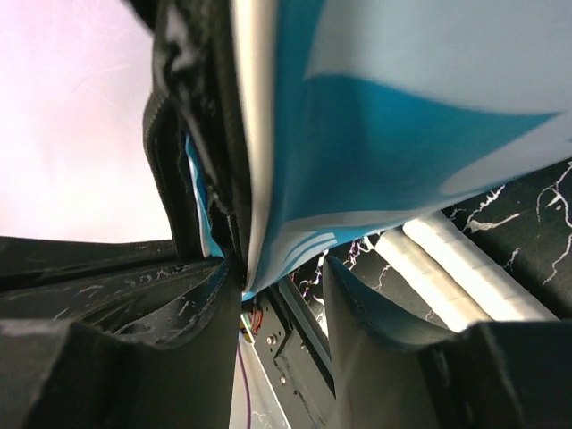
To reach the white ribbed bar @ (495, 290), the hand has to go right.
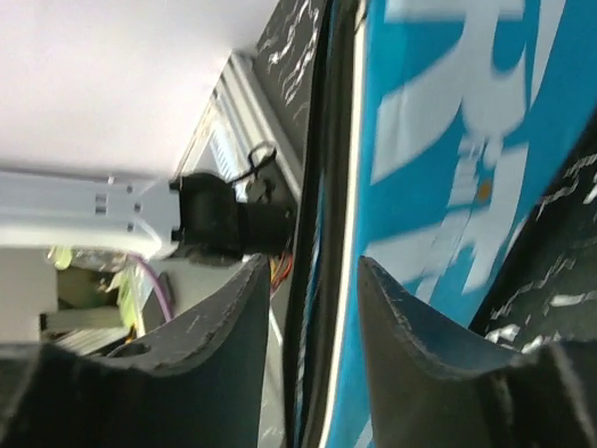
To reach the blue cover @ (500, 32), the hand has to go right.
